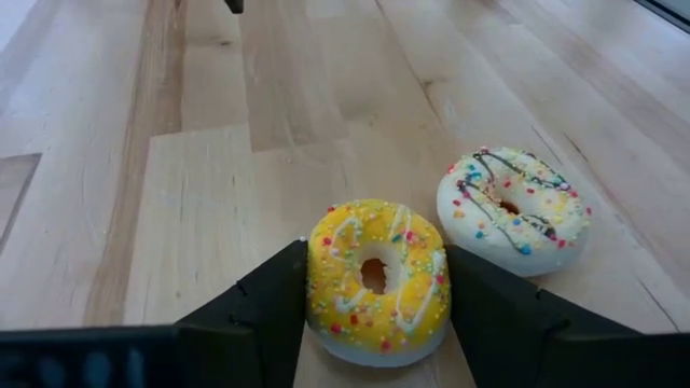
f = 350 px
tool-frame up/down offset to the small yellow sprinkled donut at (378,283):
Down by 0.3 cm
